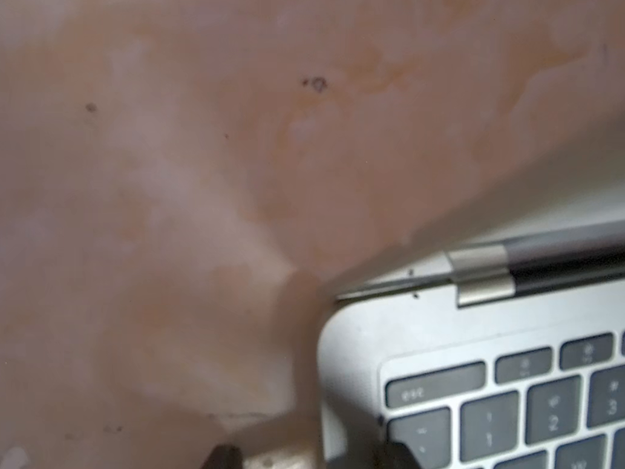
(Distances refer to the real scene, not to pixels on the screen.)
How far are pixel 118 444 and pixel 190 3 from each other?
90 millimetres

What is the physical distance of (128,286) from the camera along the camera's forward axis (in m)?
0.086

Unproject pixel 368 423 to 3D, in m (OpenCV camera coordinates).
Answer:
(0.013, 0.042, 0.098)

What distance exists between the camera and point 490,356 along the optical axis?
0.102m

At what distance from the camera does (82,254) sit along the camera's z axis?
8.3cm

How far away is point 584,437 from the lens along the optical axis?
11.4 cm

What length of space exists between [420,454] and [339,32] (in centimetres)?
9.5

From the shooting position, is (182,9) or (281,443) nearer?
(182,9)

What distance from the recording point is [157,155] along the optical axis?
0.083 m

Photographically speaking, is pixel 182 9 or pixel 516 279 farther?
pixel 516 279

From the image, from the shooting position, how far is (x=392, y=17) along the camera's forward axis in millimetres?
88

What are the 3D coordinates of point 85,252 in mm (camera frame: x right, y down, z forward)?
(-47, 3, 83)

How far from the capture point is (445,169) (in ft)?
0.315

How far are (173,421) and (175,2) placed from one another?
8.4 centimetres

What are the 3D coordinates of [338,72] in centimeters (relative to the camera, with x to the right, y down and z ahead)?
(0.5, -3.2, 8.7)

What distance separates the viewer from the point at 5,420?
0.275 ft

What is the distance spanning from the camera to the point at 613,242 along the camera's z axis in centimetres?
10.7

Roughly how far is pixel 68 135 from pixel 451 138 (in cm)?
8.1

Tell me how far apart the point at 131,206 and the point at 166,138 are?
0.015 metres

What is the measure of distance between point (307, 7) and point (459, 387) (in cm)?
8.9
